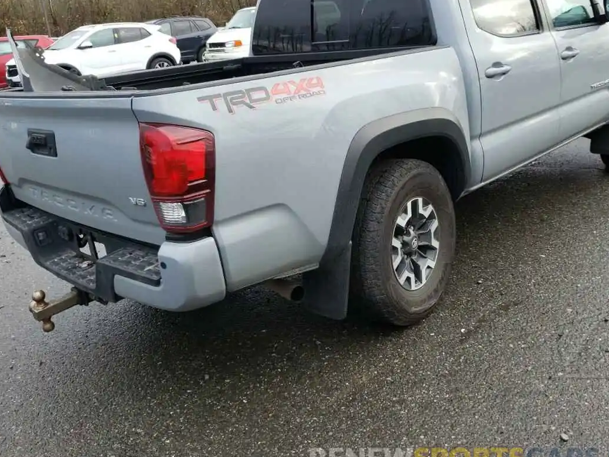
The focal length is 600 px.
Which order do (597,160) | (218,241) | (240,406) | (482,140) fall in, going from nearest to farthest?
1. (218,241)
2. (240,406)
3. (482,140)
4. (597,160)

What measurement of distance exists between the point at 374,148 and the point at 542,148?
1941 mm

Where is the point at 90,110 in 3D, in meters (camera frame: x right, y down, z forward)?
(-0.85, -0.47, 2.41)

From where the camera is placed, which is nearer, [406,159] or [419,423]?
[419,423]

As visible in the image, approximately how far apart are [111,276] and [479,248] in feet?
8.63

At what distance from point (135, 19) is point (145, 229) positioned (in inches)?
1076

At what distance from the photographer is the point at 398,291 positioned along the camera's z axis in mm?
3073

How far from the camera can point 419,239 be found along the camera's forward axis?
3283 millimetres

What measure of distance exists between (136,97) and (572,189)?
14.0ft

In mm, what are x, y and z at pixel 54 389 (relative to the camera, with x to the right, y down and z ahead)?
(-1249, 806, 3073)

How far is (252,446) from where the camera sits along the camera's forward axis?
8.38 feet

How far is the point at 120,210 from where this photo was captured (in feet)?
8.49

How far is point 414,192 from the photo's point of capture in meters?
3.11

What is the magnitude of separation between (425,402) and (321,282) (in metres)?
0.71

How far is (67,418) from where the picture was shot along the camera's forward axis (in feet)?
9.34

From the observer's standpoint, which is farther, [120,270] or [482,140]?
[482,140]

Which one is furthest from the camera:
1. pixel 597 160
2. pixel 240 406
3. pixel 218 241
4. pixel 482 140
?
pixel 597 160

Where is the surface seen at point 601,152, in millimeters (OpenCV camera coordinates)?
(2624, -674, 5235)

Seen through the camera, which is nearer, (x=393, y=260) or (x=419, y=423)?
(x=419, y=423)

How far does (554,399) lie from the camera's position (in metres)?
2.62

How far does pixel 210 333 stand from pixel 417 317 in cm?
116

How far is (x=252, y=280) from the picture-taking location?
252 cm

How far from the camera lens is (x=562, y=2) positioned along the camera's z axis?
4335mm
